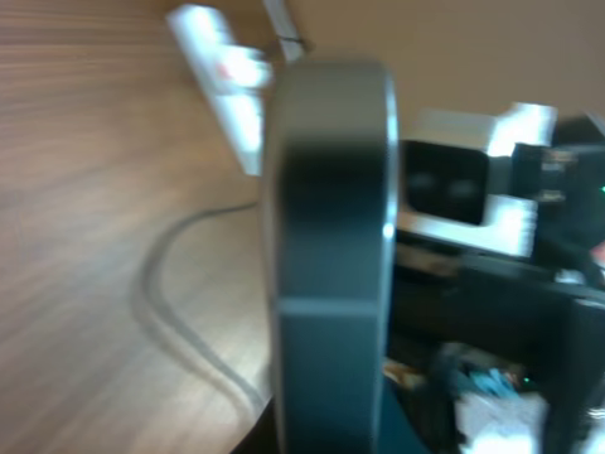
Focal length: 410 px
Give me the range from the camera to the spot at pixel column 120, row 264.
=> 0.327 m
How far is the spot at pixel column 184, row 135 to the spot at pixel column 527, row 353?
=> 0.373 m
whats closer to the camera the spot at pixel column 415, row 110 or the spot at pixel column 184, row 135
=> the spot at pixel column 184, row 135
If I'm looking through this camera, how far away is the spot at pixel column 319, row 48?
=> 0.834 m
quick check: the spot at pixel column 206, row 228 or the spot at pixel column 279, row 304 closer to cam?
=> the spot at pixel column 279, row 304
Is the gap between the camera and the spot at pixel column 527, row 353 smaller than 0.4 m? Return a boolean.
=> true
